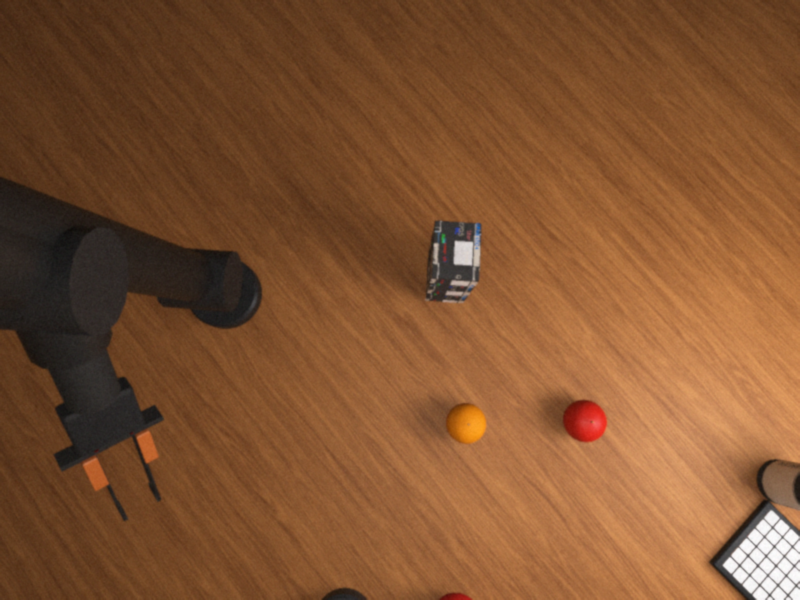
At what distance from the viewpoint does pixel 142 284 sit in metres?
0.57

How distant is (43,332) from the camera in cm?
43.4

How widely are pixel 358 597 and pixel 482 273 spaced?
0.52 m

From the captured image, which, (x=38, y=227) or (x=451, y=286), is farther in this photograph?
(x=451, y=286)

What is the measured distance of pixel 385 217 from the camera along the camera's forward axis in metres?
0.94

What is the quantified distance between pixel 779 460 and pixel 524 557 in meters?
0.41

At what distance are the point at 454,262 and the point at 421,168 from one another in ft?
0.92

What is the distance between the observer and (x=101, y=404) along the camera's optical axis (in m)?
0.51

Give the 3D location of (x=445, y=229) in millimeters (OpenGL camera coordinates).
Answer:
(59, 92, -737)

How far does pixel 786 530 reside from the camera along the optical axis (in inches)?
33.08

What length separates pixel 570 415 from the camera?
0.84 m

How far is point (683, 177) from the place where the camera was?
0.95 metres

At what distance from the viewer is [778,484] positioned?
813 millimetres

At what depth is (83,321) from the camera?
42.0cm

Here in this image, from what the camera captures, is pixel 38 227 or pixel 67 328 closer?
pixel 38 227

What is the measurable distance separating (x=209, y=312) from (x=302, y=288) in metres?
0.15

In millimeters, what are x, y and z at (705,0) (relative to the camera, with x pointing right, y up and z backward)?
(542, 531, -1000)

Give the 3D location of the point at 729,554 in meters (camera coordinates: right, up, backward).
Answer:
(0.489, -0.378, -0.838)

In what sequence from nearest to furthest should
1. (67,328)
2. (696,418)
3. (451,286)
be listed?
(67,328) < (451,286) < (696,418)

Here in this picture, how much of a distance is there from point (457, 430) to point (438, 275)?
0.815 ft

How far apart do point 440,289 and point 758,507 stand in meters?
0.59

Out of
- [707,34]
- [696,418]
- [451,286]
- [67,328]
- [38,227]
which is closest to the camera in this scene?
[38,227]
